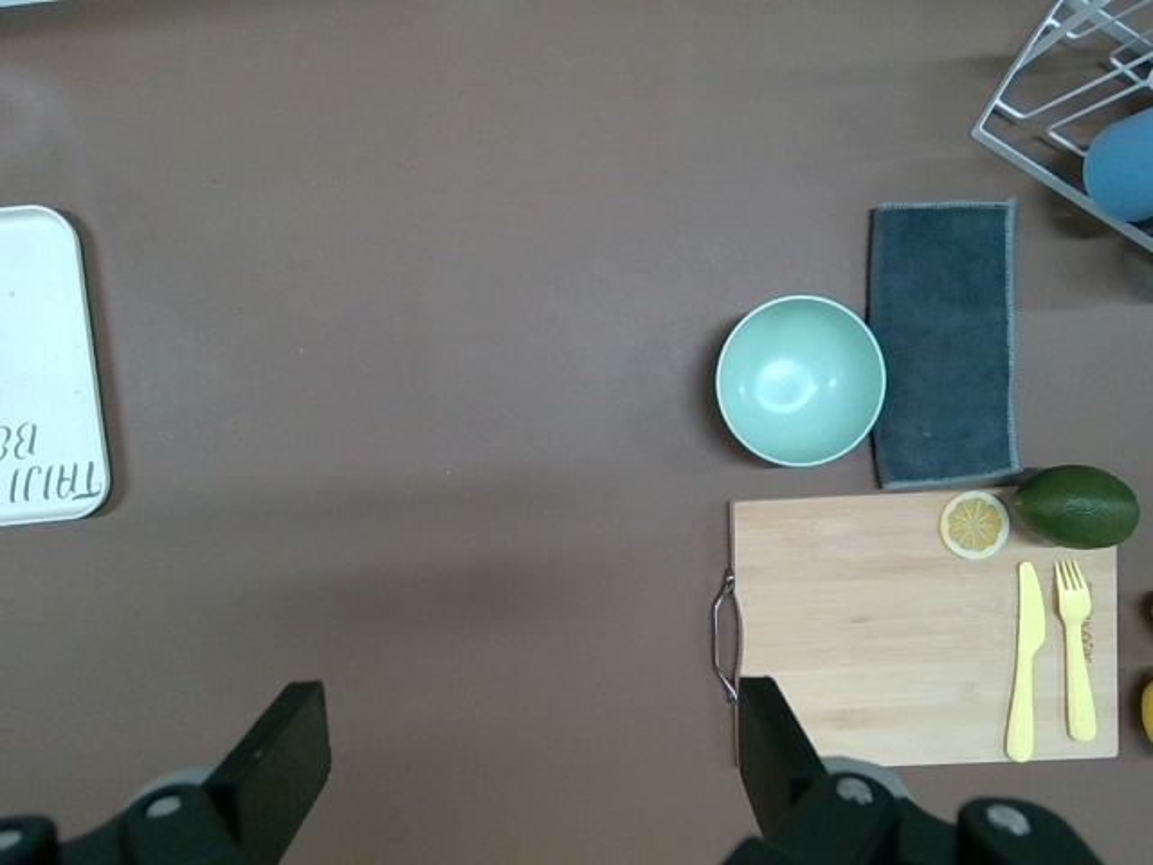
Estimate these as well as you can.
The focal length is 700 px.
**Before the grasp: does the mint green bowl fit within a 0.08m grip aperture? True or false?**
false

